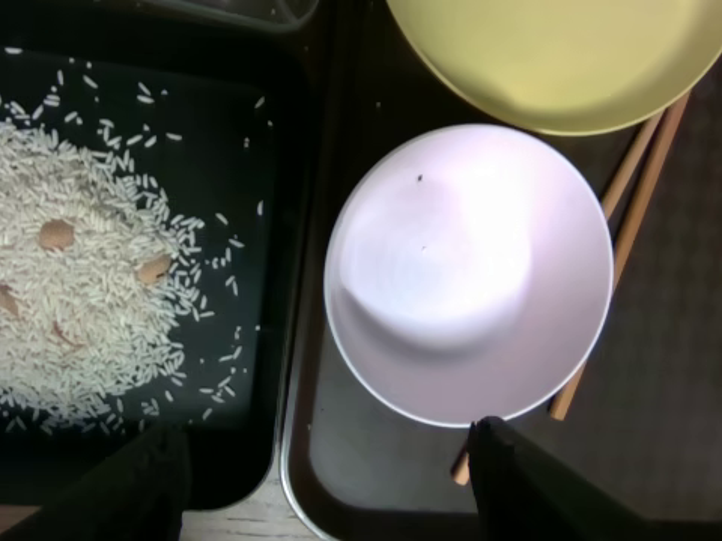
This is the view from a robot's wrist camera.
- Distance from camera to the spot at (x=294, y=272): does it exceed 20 inches? True or false?
= false
- Compute the depth of the spot at (x=409, y=89) in camera coordinates. I need it in inches. Leave out the unit.
= 9.0
- What's the distance from my viewpoint to the spot at (x=268, y=161) in inches? Leave out the unit.
= 8.6
- What's the range from the camera to the spot at (x=98, y=433) in inches? Leave out the unit.
= 8.4
- What's the depth to the spot at (x=45, y=459) in inches? Leave out the unit.
= 7.9
- Range to the spot at (x=190, y=257) in inches? Leave out the unit.
= 8.4
